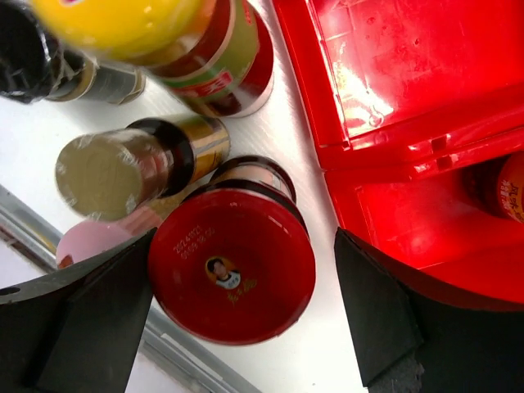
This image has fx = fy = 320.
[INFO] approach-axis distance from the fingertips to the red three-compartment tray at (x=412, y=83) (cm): 13
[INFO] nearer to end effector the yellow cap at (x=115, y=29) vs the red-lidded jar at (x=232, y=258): red-lidded jar
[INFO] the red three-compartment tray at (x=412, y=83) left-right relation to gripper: right
